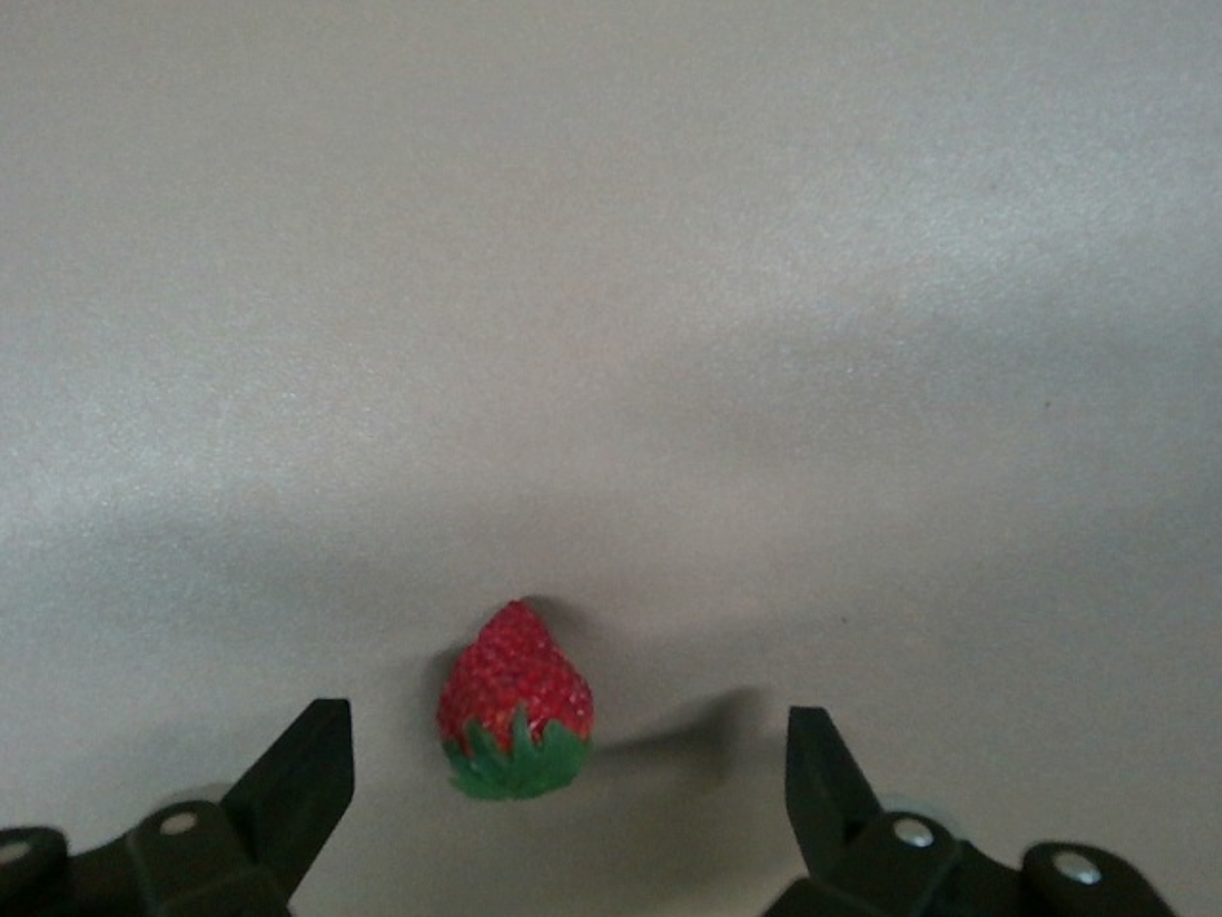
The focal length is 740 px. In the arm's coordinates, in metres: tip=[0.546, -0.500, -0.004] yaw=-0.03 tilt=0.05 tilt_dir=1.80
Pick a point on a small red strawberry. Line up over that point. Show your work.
Small red strawberry: pixel (516, 711)
Spot straight below the gripper: (570, 746)
Offset right in the picture ~ -0.008 m
Offset up in the picture ~ 0.016 m
Picture right, in the arm's axes = (cos(yaw), sin(yaw)) = (cos(-0.03), sin(-0.03)) = (1.000, -0.030)
Picture up, in the arm's axes = (-sin(yaw), cos(yaw)) = (0.030, 1.000)
Move = offset right * picture right + offset up * picture up = -0.008 * (1.000, -0.030) + 0.016 * (0.030, 1.000) = (-0.008, 0.016) m
Target = tip + move = (0.546, -0.500) + (-0.008, 0.016) = (0.538, -0.484) m
Length of the move = sqrt((-0.008)**2 + 0.016**2) = 0.018 m
Lined up to begin with (within 0.02 m)? 0.018 < 0.02, so yes
